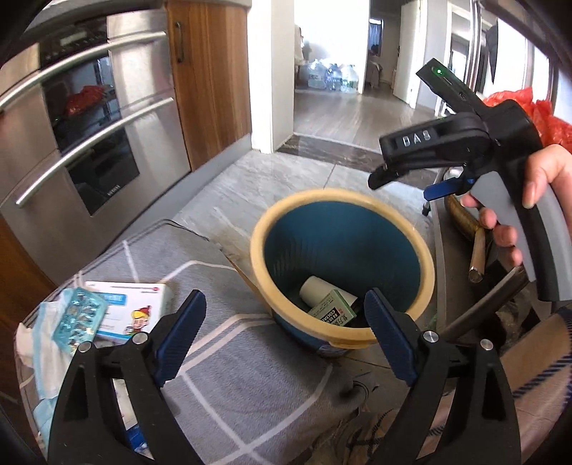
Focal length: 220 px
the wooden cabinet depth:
61.6 centimetres.
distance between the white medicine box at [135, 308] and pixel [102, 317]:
5.8 centimetres.
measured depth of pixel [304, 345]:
29.4 centimetres.
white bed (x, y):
No white bed in this image.
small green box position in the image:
[332, 311]
